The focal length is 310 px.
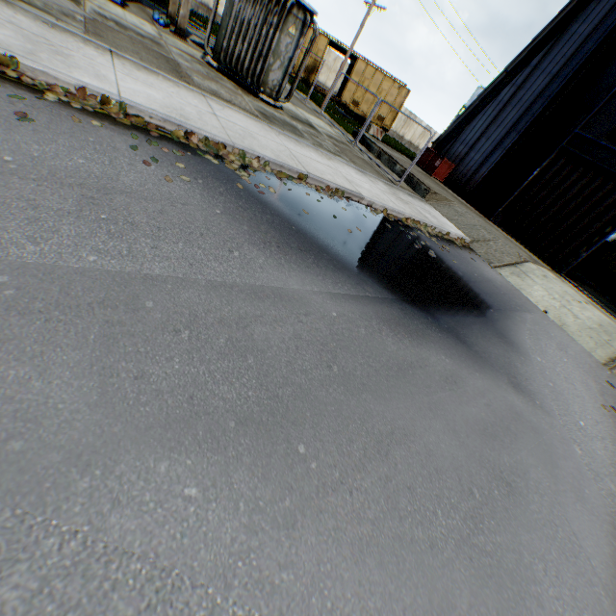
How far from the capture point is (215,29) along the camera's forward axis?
21312mm

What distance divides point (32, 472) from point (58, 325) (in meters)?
0.93

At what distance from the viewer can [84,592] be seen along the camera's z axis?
1305 millimetres

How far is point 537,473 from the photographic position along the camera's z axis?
3.57 m

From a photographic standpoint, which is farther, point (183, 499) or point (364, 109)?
point (364, 109)

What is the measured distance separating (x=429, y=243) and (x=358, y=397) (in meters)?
7.41

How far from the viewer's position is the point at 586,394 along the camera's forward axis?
255 inches

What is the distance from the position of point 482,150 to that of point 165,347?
21529mm

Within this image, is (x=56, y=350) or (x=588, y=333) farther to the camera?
(x=588, y=333)

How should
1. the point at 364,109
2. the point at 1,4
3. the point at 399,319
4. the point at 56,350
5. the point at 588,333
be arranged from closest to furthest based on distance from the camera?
the point at 56,350 < the point at 399,319 < the point at 1,4 < the point at 588,333 < the point at 364,109

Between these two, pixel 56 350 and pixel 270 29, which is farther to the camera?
pixel 270 29

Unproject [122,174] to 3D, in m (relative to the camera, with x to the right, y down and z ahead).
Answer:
(-2.21, -1.59, 3.68)

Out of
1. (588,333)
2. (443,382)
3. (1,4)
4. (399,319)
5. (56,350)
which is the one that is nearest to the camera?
(56,350)

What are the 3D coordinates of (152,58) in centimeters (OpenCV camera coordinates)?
(-381, -613, 755)

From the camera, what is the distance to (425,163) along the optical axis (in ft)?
62.4

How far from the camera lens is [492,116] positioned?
17.7m

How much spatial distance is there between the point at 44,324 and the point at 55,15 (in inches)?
310

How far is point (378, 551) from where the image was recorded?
203 cm

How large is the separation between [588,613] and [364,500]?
2.20 m

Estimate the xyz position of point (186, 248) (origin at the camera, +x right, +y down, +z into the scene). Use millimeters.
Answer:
(-1296, -630, 3279)

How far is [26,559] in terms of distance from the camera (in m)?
1.29

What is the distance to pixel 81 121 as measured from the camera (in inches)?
160

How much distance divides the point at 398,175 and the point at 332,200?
31.0 ft
